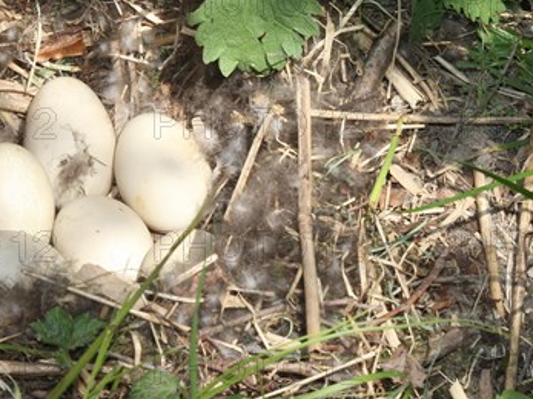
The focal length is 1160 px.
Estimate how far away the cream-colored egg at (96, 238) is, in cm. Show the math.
Edge pixels: (52, 238), (153, 238)
Physical size: about 21.7 cm
Size in the image = 153 - 52 = 101 px
Depth = focal length * physical size / size in the image = 1160 * 21.7 / 101 = 249.2 cm
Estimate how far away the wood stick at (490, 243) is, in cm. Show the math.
Edge pixels: (477, 170), (500, 317)
Physical size: about 31.7 cm
Size in the image = sqrt((500 - 477)^2 + (317 - 170)^2) = 149 px
Depth = focal length * physical size / size in the image = 1160 * 31.7 / 149 = 246.8 cm
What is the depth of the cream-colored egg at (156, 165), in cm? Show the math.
Edge pixels: (161, 113), (161, 233)
Physical size: about 26.9 cm
Size in the image = 233 - 113 = 120 px
Depth = focal length * physical size / size in the image = 1160 * 26.9 / 120 = 260.0 cm
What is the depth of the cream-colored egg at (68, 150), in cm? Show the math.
Edge pixels: (60, 76), (60, 207)
Physical size: about 29.5 cm
Size in the image = 207 - 76 = 131 px
Depth = focal length * physical size / size in the image = 1160 * 29.5 / 131 = 261.2 cm
